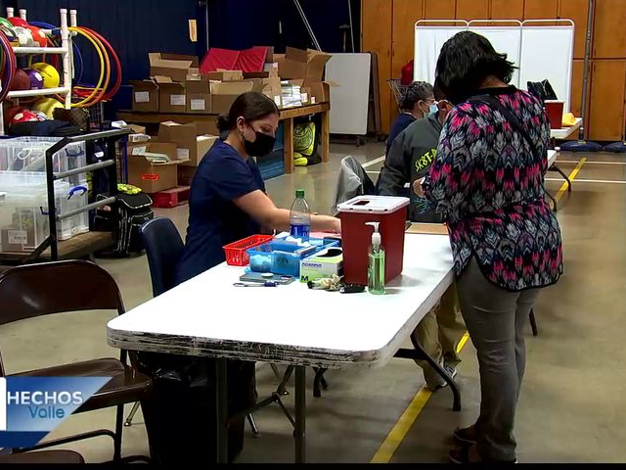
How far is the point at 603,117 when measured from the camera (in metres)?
12.4

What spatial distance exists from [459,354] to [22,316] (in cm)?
224

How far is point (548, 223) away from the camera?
2.51 meters

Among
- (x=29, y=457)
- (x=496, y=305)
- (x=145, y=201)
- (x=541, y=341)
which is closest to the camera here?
(x=29, y=457)

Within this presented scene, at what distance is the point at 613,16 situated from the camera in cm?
1204

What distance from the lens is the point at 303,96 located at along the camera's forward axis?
10207 millimetres

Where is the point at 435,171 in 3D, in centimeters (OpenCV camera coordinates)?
(37, -19, 247)

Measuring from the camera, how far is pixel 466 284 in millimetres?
2533

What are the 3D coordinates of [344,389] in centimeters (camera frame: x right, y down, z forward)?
(14, 70, 369)

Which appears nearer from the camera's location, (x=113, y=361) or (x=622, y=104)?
(x=113, y=361)

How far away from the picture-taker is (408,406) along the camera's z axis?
3.50m

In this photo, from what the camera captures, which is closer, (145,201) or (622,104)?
(145,201)

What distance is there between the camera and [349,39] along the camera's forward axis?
14194 mm

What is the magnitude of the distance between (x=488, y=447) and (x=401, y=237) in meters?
0.74

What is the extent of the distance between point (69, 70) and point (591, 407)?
5.14 m

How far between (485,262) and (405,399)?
4.25ft

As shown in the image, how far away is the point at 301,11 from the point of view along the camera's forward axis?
44.6 ft

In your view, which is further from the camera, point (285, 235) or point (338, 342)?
point (285, 235)

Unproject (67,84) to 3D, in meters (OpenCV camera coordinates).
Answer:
(-2.03, -1.24, 6.80)

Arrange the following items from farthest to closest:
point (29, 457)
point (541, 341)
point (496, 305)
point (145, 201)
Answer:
point (145, 201) > point (541, 341) > point (496, 305) > point (29, 457)

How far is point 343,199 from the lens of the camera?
396 cm

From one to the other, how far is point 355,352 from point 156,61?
25.6 feet

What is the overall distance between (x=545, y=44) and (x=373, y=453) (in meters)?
9.21
